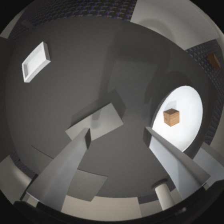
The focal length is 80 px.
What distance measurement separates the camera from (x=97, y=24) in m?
0.119

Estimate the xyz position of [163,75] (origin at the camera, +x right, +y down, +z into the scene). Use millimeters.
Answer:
(114, -82, 153)

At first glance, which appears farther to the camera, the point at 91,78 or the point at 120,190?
the point at 120,190

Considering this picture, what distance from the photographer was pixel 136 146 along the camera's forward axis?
19.4 cm

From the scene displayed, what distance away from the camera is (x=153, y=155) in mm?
207

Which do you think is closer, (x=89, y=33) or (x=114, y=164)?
(x=89, y=33)

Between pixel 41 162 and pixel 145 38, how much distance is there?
1.751 ft

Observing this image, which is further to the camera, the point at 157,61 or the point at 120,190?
the point at 120,190

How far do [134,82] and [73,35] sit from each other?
0.181 meters

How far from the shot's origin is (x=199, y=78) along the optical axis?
0.150 m

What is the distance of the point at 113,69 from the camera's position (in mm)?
151

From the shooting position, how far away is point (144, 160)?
0.209m

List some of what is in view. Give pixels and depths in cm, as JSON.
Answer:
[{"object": "block", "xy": [97, 122], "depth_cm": 14.5}, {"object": "bowl", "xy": [187, 116], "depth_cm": 16.8}, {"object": "tray", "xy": [35, 62], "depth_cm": 13.0}]

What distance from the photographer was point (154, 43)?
0.437 feet

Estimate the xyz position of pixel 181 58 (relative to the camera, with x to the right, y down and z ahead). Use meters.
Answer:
(0.188, -0.144, 0.139)

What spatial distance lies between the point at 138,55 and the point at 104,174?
33.9 cm

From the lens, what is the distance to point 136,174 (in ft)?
0.744

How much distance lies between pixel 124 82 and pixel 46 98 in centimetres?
18.6
